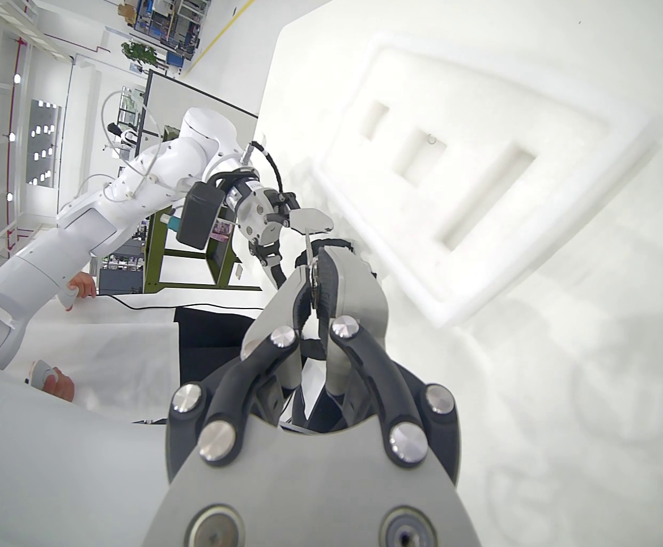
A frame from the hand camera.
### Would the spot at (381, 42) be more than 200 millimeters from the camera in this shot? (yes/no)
Yes.

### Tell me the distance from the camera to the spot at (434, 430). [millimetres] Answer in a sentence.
Its depth is about 64 millimeters.

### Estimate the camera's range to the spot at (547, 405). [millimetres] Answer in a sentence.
The spot at (547, 405) sits about 202 millimeters away.

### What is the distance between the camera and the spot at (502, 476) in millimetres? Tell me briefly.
Approximately 223 millimeters.

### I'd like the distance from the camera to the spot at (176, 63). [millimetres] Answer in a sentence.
The depth is 4381 millimeters.

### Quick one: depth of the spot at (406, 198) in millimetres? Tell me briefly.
About 271 millimeters.

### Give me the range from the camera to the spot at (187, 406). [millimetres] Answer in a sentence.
The spot at (187, 406) sits about 66 millimeters away.

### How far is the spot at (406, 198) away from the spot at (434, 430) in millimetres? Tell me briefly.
Best guess: 246 millimeters.

